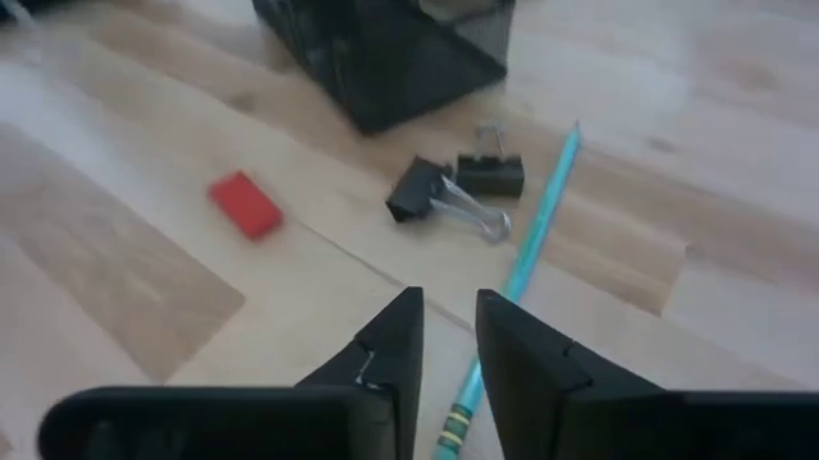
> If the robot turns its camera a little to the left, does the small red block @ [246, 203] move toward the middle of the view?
Yes.
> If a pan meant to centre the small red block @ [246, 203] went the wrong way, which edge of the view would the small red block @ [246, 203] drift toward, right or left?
Left.
